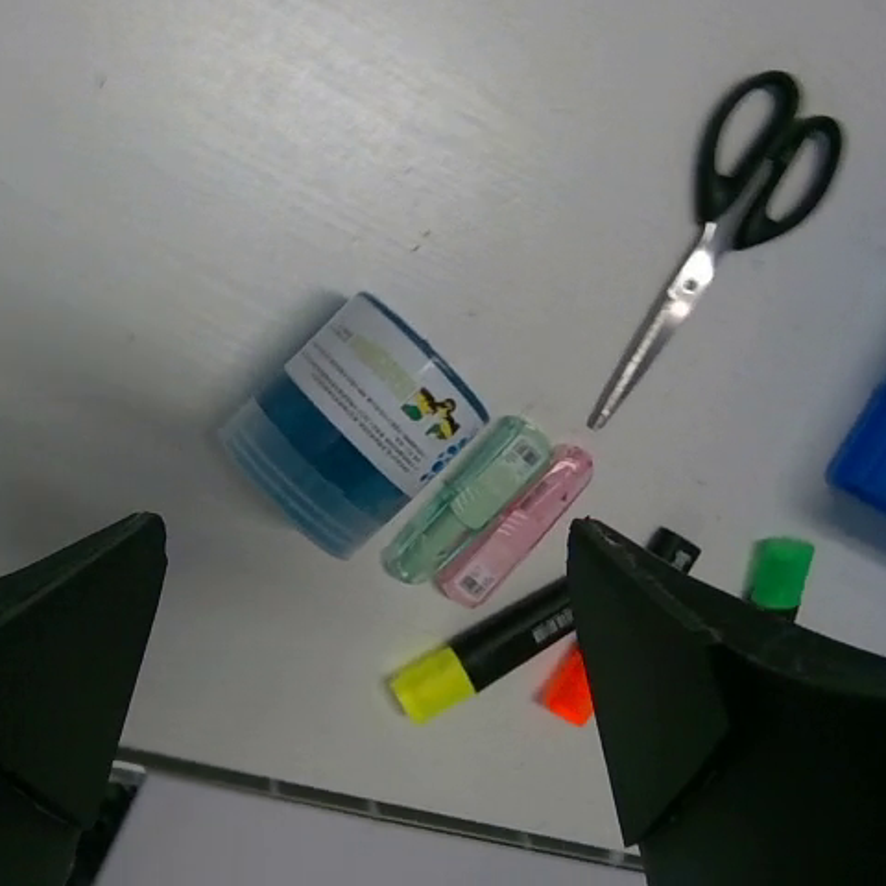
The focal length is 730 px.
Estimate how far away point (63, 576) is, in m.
0.11
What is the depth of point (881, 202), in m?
0.32
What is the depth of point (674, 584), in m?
0.10
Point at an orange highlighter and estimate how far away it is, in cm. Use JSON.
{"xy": [563, 696], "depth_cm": 34.8}
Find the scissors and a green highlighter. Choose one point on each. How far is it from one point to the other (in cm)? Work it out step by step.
Scissors: at (728, 202), depth ≈ 29.5 cm
Green highlighter: at (510, 456), depth ≈ 29.9 cm
Gap in the image plane ≈ 13.7 cm
Depth gap = 29.9 - 29.5 = 0.4 cm
Distance = sqrt(gap in the image plane^2 + depth gap^2) = sqrt(13.7^2 + 0.4^2) = 13.7 cm
